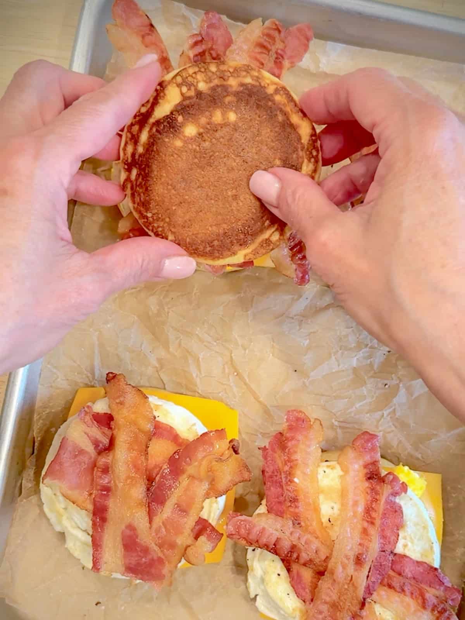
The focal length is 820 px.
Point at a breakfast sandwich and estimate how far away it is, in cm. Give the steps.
Pixel: (141, 484)
Opposite edges: (46, 462), (230, 507)
Size in the image = sqrt((230 - 46)**2 + (507 - 462)**2) = 189 px
Physical size ~ 9.8 cm
Depth = focal length * physical size / size in the image = 820 * 9.8 / 189 = 42.5 cm
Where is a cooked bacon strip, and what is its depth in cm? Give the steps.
Pixel: (125, 491)
Opposite edges: (121, 374), (127, 575)
Size in the image = sqrt((127 - 121)**2 + (575 - 374)**2) = 201 px
Physical size ~ 10.3 cm
Depth = focal length * physical size / size in the image = 820 * 10.3 / 201 = 42.0 cm
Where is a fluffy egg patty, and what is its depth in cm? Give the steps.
Pixel: (82, 518)
Opposite edges: (54, 527), (197, 419)
Size in the image = sqrt((197 - 54)**2 + (527 - 419)**2) = 179 px
Physical size ~ 9.7 cm
Depth = focal length * physical size / size in the image = 820 * 9.7 / 179 = 44.4 cm
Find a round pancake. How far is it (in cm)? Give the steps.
Pixel: (214, 159)
Opposite edges: (176, 242), (253, 68)
Size in the image = sqrt((253 - 176)**2 + (242 - 68)**2) = 190 px
Physical size ~ 9.5 cm
Depth = focal length * physical size / size in the image = 820 * 9.5 / 190 = 41.0 cm
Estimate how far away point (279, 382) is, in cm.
48.7
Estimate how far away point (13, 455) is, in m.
0.451
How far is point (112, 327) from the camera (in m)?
0.481
